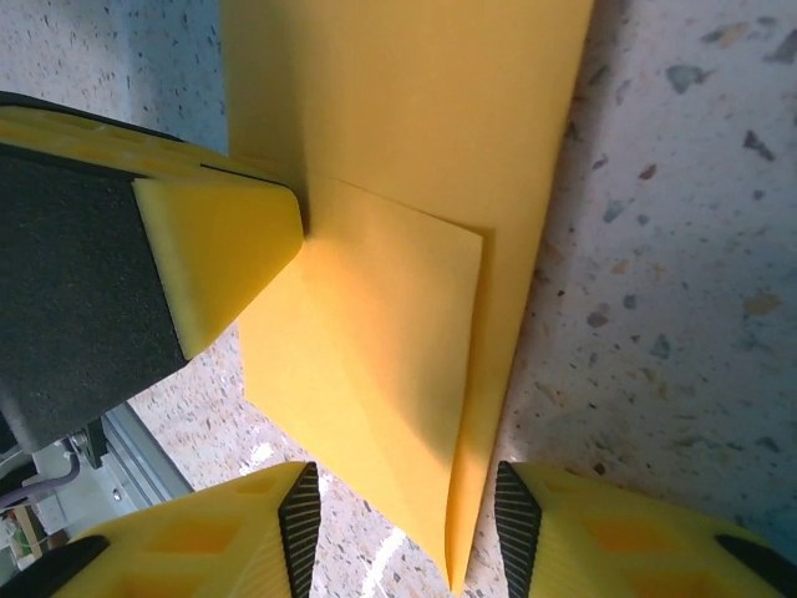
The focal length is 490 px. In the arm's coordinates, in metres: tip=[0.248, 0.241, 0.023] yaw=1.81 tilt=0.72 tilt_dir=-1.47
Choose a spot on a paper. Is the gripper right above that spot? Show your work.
Paper: pixel (430, 105)
Spot straight below the gripper: (453, 447)
Gap right in the picture ≈ -0.007 m
Gap up in the picture ≈ 0.068 m
Picture right, in the arm's axes = (cos(yaw), sin(yaw)) = (cos(1.81), sin(1.81)) = (-0.237, 0.972)
Picture up, in the arm's axes = (-sin(yaw), cos(yaw)) = (-0.972, -0.237)
Move = gap right · picture right + gap up · picture up = -0.007 · (-0.237, 0.972) + 0.068 · (-0.972, -0.237) = (-0.064, -0.023) m
New position = tip + move = (0.248, 0.241) + (-0.064, -0.023) = (0.184, 0.218) m
Length of the move = √((-0.064)² + (-0.023)²) = 0.068 m
Lined up (within 0.02 m)? 0.068 ≥ 0.02, so no
